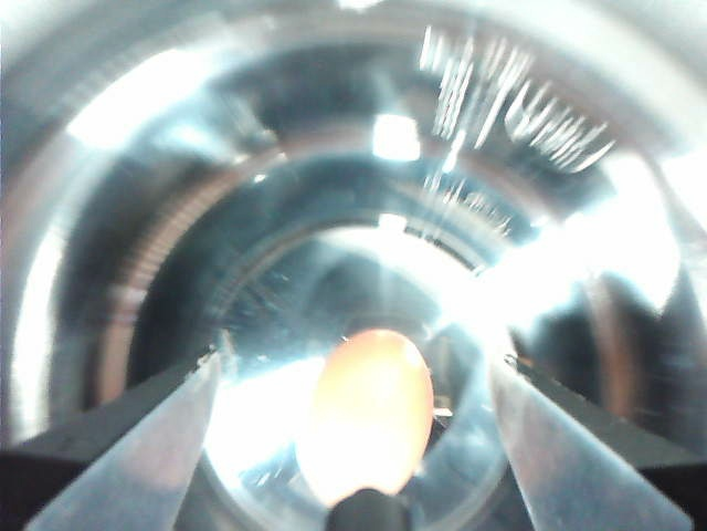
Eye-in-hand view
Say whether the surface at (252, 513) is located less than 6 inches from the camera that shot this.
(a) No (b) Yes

(a) No

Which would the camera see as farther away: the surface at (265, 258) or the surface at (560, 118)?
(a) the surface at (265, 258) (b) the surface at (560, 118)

(a) the surface at (265, 258)

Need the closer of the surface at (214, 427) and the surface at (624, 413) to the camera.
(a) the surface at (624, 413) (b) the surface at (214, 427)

(a) the surface at (624, 413)

